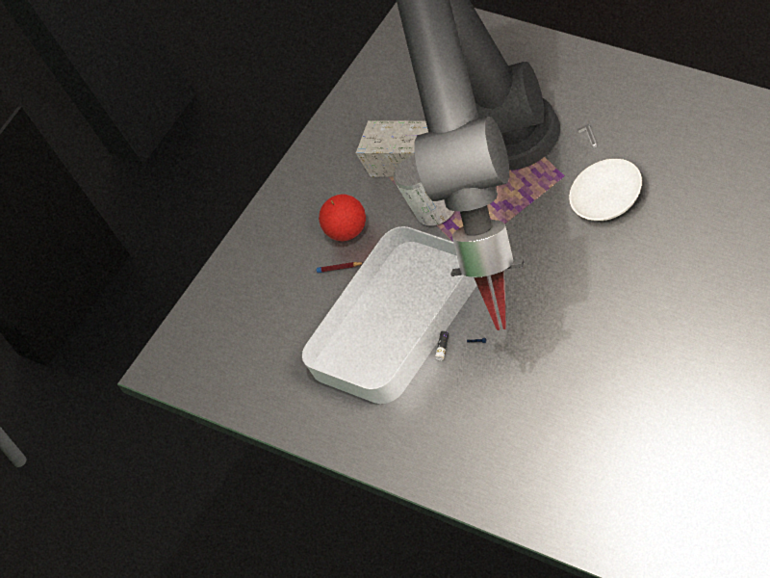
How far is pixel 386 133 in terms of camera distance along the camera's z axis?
5.604 m

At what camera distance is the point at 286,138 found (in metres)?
6.927

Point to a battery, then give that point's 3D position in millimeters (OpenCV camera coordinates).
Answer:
[442,346], at (93, 93, 5344)

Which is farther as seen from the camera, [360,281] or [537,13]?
[537,13]

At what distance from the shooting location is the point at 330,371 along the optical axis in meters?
5.420

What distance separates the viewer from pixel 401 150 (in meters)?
5.565

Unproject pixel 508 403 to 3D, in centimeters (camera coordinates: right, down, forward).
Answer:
(19.8, 18.2, 523.7)

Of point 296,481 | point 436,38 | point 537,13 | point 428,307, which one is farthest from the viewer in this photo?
point 537,13

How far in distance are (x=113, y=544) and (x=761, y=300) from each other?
176.8 centimetres

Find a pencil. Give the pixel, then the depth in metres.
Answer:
[338, 267], 5.546 metres

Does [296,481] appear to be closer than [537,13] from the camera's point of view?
Yes

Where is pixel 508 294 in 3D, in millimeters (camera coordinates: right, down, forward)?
(203, 9, 5374)

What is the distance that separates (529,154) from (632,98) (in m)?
0.201

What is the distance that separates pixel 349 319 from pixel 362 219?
0.187m

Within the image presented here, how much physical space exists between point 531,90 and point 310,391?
0.624 meters

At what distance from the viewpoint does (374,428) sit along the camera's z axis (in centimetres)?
531.4

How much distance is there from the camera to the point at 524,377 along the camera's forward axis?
206.95 inches

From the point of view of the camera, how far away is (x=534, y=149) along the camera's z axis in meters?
5.498

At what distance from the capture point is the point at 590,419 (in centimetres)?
515.3
